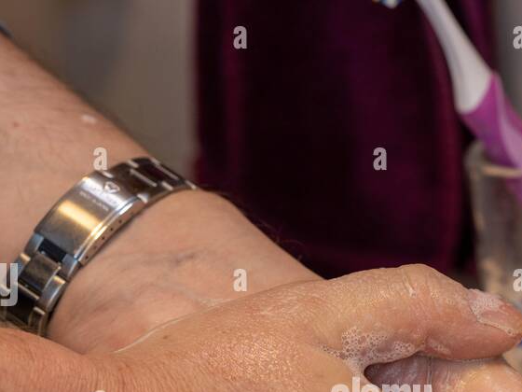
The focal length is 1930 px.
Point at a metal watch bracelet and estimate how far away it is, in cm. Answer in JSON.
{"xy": [81, 235], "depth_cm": 49.5}
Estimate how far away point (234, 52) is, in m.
0.634
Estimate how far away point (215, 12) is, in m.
0.639
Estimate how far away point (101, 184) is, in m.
0.499
